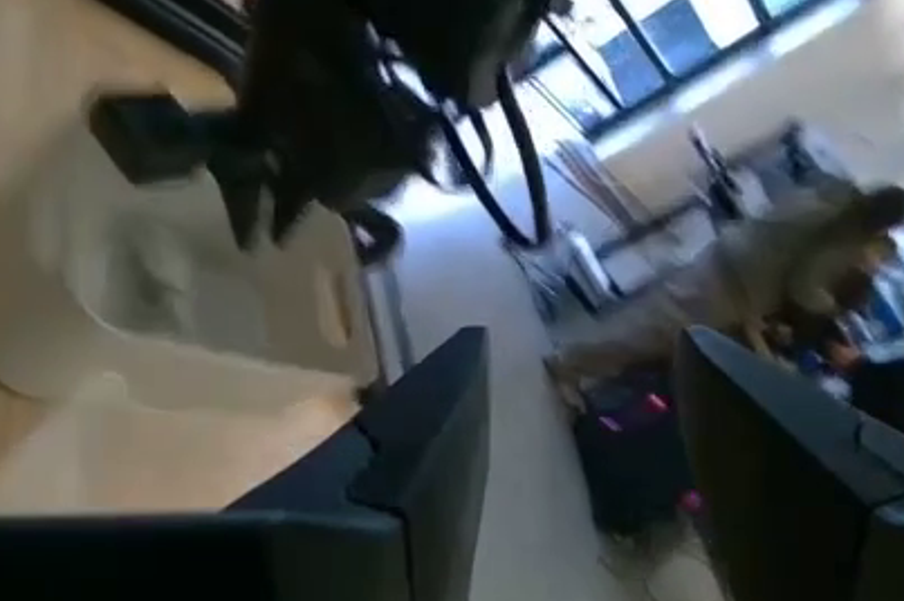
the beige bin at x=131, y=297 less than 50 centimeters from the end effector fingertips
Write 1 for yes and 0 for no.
1
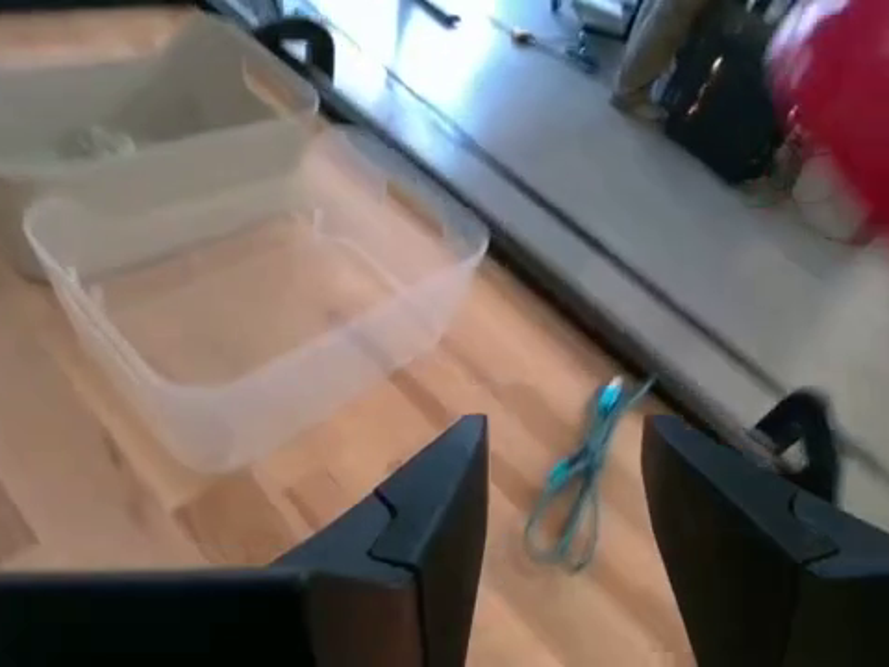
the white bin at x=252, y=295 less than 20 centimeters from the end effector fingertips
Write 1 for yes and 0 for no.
0
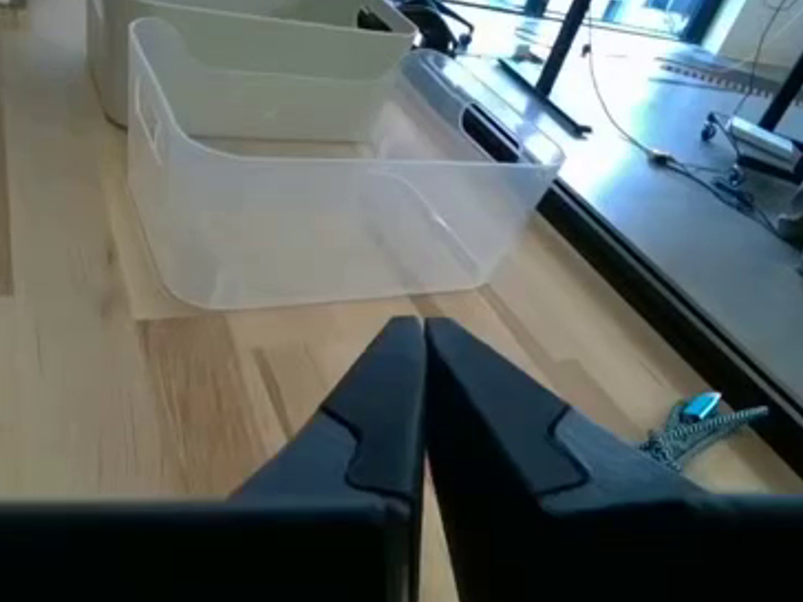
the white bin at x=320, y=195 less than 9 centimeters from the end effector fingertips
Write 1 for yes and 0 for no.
0
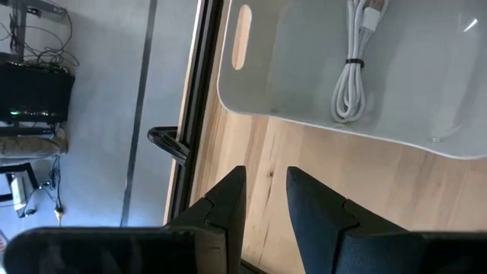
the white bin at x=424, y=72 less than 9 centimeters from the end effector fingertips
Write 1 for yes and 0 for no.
0
